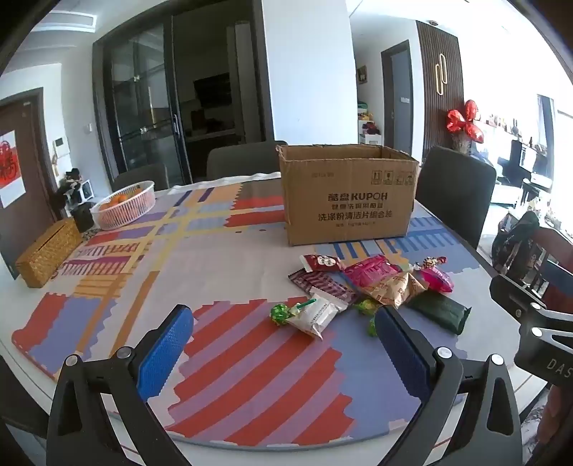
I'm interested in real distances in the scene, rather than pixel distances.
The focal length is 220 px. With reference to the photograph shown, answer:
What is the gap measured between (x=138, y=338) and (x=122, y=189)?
0.72 metres

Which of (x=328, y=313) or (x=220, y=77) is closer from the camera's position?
(x=328, y=313)

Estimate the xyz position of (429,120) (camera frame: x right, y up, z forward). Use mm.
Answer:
(1711, 1450, 1860)

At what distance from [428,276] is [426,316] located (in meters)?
0.05

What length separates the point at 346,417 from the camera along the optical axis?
15.1 centimetres

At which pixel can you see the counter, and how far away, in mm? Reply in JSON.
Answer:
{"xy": [222, 258], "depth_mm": 377}

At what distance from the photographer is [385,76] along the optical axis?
2.49 meters

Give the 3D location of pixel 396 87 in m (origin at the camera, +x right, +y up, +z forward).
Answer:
(1.808, 2.501, 2.509)

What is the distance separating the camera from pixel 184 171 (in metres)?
1.63

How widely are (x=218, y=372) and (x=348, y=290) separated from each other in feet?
0.63

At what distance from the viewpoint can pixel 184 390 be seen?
0.18 meters

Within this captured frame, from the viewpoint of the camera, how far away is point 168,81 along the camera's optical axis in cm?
119.8

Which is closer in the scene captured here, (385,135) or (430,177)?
(430,177)

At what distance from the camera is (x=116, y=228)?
0.55 meters

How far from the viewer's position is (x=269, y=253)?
37.9 cm

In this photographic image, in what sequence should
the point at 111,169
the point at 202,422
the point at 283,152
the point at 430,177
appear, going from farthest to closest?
the point at 111,169
the point at 430,177
the point at 283,152
the point at 202,422

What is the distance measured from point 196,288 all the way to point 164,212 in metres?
0.40

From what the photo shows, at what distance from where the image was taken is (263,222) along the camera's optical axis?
1.561 ft
